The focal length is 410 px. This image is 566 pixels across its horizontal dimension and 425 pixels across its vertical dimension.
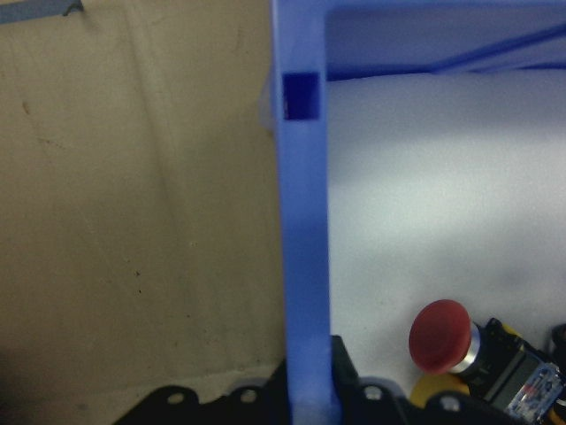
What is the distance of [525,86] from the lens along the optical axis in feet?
0.738

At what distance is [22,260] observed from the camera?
0.811 ft

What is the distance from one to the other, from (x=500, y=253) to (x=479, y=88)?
97mm

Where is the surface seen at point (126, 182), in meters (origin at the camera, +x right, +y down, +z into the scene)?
(-0.094, -0.017, 0.241)

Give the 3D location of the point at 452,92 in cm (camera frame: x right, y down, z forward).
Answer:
(9.0, -6.5, 22.2)

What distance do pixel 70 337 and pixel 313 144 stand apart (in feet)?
0.776

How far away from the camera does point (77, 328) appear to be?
0.844ft

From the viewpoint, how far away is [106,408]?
0.883ft

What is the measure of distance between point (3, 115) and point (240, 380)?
21.4 cm

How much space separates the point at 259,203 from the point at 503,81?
0.152m

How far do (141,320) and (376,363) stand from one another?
0.148 meters

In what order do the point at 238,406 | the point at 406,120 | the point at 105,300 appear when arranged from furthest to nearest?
the point at 105,300, the point at 406,120, the point at 238,406

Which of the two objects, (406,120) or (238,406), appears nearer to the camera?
(238,406)

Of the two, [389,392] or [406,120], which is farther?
[406,120]

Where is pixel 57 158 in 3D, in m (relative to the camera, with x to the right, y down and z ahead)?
(-0.133, -0.031, 0.236)

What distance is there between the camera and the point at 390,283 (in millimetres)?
240

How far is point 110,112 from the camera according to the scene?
0.233 m

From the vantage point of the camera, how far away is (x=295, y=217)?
0.100 metres

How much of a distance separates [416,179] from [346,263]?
6.2 cm

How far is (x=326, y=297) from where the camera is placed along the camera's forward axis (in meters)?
0.106

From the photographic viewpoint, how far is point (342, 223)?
230 millimetres

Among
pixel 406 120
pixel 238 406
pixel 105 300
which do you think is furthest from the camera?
pixel 105 300

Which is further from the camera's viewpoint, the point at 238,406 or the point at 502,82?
the point at 502,82
